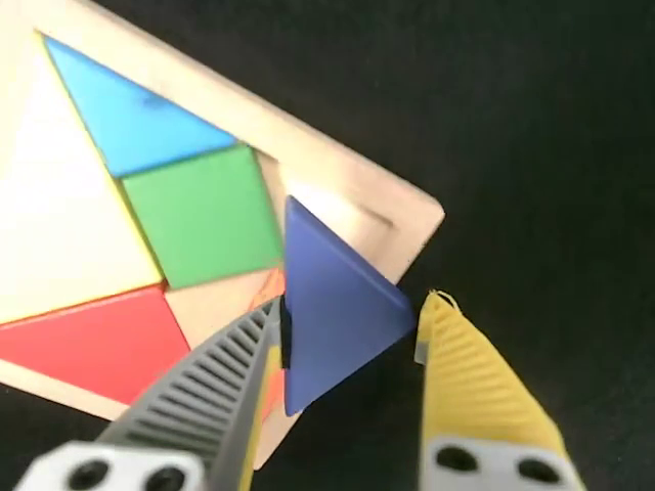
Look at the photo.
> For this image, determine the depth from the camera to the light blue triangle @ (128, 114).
0.12 meters
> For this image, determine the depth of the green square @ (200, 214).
0.13 meters
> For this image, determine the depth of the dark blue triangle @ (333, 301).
0.13 meters
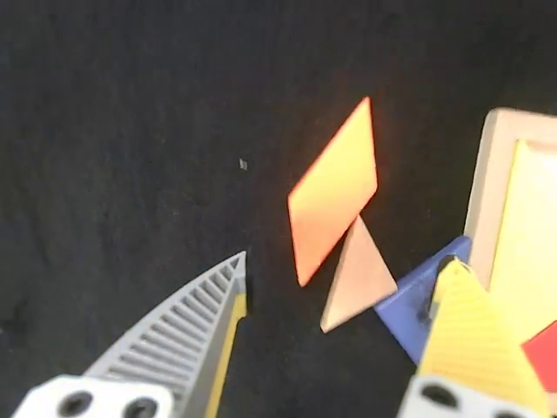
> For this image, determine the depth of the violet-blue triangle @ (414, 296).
0.15 meters
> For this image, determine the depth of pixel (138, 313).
0.16 meters
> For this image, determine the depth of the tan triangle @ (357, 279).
0.15 meters
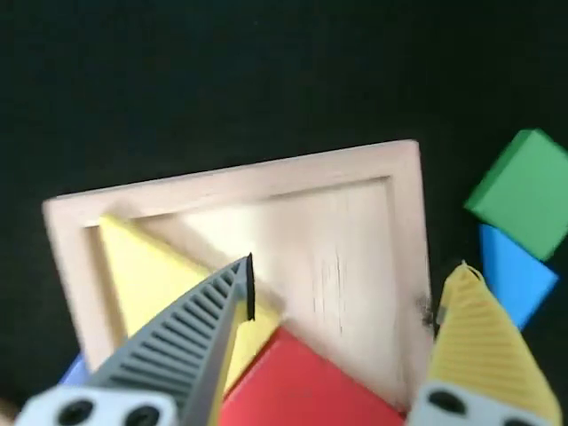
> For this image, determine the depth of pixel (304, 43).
0.13 meters
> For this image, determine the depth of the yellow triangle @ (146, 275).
0.13 meters
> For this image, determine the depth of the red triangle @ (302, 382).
0.15 meters
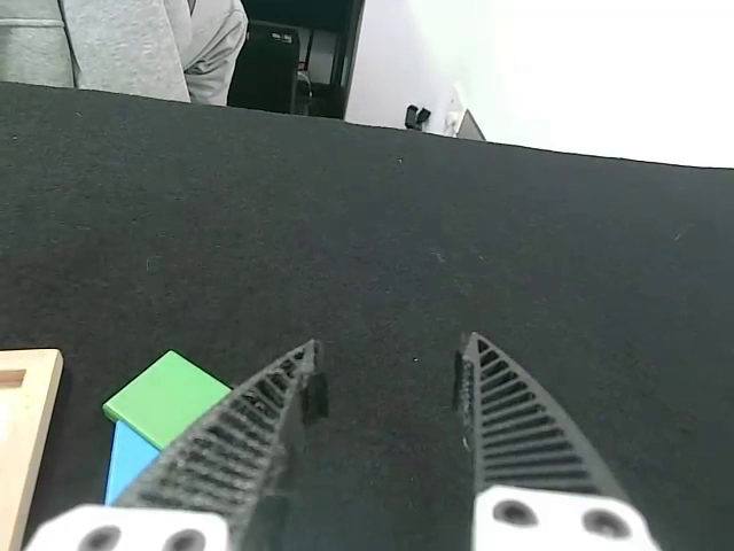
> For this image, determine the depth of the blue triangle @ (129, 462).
0.18 meters
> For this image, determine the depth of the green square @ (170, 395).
0.20 meters
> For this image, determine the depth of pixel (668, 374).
0.25 meters
